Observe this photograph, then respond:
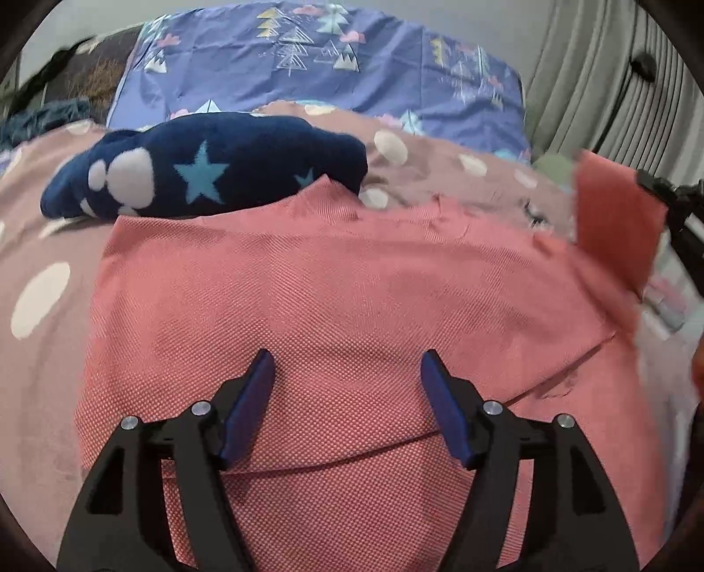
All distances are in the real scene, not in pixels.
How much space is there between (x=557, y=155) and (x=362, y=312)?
1.28 m

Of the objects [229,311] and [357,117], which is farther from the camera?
[357,117]

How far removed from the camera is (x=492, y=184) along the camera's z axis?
1.517ft

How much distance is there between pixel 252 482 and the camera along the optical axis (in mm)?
76

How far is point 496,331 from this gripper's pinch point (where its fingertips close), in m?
0.09

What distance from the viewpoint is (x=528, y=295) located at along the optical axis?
169 mm

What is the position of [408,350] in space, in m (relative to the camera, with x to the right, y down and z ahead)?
(0.028, 0.031, 0.125)

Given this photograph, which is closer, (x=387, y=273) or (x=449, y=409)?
(x=449, y=409)

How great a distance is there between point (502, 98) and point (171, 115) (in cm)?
114.0

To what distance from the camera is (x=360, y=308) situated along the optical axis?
135 millimetres

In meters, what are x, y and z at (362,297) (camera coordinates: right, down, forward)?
(0.007, 0.006, 0.140)

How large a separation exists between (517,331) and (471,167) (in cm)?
44.5

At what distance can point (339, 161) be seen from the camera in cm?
21.1

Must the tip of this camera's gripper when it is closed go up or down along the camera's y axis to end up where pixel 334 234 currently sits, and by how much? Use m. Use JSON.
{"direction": "up", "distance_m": 0.068}

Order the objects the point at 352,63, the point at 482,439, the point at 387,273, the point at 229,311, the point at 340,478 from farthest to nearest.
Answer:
the point at 352,63 → the point at 387,273 → the point at 229,311 → the point at 340,478 → the point at 482,439

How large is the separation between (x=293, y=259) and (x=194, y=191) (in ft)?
0.42

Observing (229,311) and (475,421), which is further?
(229,311)

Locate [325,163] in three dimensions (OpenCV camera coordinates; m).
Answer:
(-0.019, -0.102, 0.209)

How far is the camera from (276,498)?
0.245ft

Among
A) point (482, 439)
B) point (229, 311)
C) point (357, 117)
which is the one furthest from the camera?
point (357, 117)

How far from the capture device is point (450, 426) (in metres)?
0.08

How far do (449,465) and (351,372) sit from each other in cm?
6.0

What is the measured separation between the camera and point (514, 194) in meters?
0.47

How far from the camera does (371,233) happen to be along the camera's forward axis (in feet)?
0.60

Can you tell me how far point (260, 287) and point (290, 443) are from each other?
0.08 meters

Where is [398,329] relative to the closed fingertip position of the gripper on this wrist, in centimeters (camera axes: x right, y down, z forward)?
(2.5, -1.4, 0.1)

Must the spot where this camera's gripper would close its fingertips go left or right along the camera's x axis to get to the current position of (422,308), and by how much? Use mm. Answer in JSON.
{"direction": "right", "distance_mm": 40}
